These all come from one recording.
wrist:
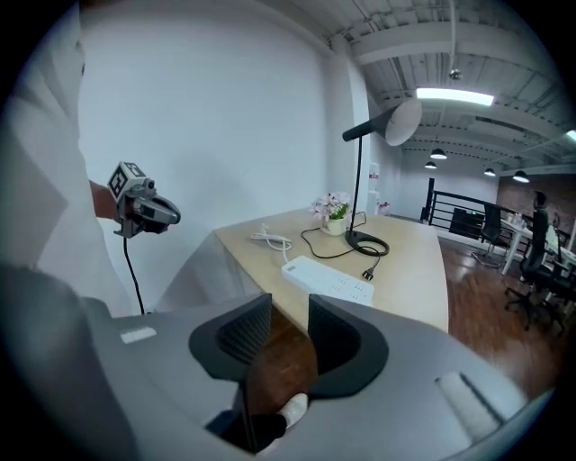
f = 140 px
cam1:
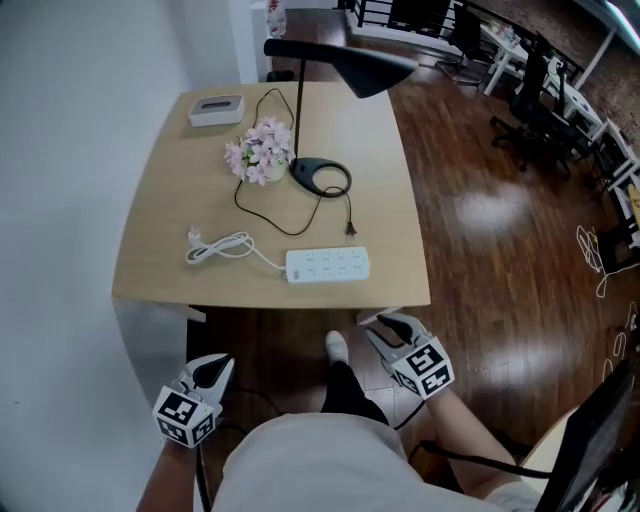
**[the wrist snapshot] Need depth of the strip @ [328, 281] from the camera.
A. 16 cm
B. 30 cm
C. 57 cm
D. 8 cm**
B

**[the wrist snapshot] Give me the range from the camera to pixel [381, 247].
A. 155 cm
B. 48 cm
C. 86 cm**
B

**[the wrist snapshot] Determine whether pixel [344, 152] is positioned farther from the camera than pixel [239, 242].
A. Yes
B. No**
A

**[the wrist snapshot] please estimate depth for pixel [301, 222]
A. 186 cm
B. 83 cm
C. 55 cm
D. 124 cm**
B

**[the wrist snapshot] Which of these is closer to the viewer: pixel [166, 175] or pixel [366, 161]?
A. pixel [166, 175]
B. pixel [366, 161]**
A

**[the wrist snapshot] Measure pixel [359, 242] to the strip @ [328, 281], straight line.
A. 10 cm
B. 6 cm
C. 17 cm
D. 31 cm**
D

